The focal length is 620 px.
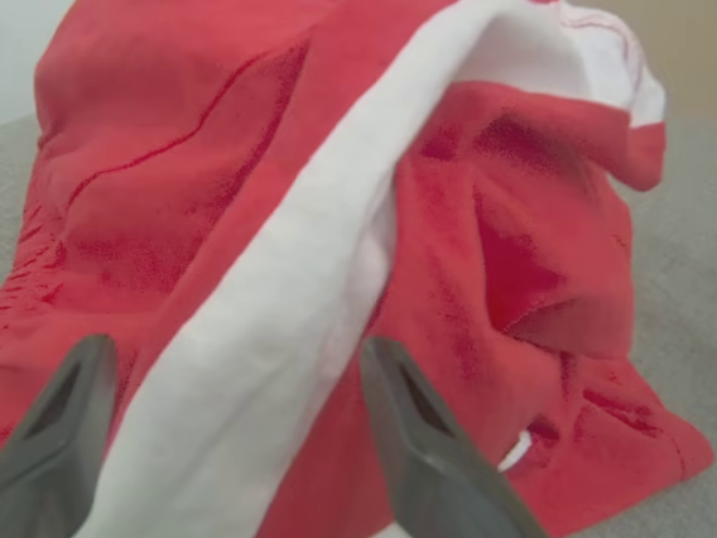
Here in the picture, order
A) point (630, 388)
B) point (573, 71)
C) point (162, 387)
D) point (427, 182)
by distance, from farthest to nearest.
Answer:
point (630, 388) > point (573, 71) > point (427, 182) > point (162, 387)

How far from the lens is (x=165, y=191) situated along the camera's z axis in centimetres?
13.6

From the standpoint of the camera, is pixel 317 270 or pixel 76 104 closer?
pixel 317 270

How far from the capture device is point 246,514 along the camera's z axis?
0.11 meters

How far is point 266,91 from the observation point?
0.419 feet

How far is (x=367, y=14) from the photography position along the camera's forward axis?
0.397 feet

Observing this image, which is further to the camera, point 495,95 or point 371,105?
point 495,95

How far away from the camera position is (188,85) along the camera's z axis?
0.14 m

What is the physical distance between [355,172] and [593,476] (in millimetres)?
150

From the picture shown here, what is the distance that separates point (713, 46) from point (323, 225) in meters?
1.03

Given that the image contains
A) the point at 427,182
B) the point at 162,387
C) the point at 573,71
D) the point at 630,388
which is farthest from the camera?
the point at 630,388

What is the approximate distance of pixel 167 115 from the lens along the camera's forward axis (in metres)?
0.14

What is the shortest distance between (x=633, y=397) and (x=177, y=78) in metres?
0.19

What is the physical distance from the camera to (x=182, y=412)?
0.10m

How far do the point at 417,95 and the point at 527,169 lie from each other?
4.0 cm

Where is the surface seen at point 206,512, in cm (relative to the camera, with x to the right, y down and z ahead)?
(-2.7, 4.4, 10.8)

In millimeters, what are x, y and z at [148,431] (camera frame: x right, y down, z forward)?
(-34, 27, 97)

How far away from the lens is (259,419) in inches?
4.14

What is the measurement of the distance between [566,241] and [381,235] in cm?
4.9

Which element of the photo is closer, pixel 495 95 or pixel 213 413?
pixel 213 413

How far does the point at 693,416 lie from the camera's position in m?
0.26

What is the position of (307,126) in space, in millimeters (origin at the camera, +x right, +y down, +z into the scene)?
(-9, -25, 111)

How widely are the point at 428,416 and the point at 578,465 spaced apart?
0.446 feet
